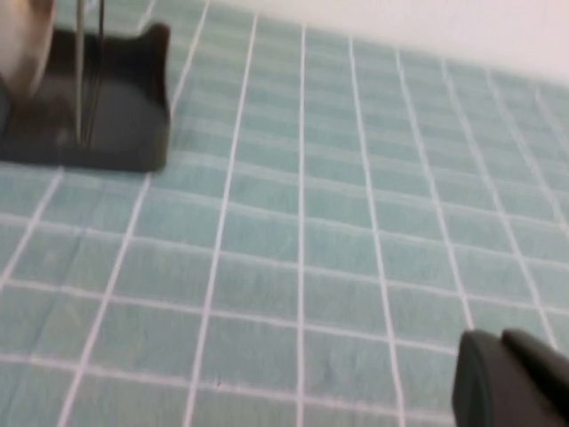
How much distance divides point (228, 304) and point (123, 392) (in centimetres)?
6.7

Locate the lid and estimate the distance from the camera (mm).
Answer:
[22, 44], 328 mm

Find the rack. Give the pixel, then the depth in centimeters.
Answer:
[124, 98], 38.5 centimeters

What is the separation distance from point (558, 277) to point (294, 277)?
0.178m

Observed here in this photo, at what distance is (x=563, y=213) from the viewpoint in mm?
404

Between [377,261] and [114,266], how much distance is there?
0.493 ft

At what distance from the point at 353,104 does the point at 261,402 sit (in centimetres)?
28.7

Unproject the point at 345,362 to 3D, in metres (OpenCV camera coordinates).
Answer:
(0.031, 0.068, 0.267)

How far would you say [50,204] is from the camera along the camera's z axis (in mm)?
298

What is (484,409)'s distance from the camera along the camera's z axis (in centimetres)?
9.3

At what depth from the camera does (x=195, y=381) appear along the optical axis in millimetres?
242

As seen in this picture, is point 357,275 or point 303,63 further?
point 303,63

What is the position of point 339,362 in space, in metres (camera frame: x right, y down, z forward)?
(0.028, 0.068, 0.266)

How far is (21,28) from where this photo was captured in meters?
0.324

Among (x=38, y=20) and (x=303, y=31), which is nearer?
(x=38, y=20)

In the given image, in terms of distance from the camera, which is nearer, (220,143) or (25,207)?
(25,207)

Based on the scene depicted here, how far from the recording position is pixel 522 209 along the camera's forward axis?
1.300ft

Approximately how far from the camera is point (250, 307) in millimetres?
278

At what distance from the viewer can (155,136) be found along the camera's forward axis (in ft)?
1.040
